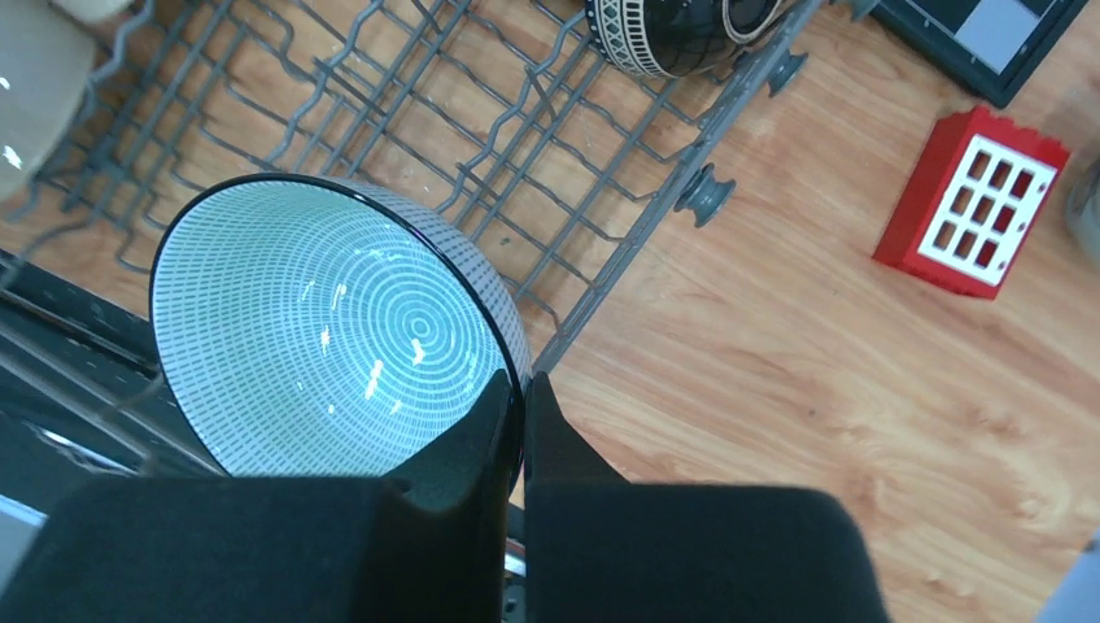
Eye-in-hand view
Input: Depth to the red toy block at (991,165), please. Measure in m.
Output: It's about 0.322 m away.
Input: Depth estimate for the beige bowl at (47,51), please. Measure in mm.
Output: I'd say 270 mm.
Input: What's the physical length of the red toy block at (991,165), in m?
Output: Best guess, 0.102 m.
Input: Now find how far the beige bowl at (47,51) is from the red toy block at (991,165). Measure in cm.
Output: I get 50.7 cm.
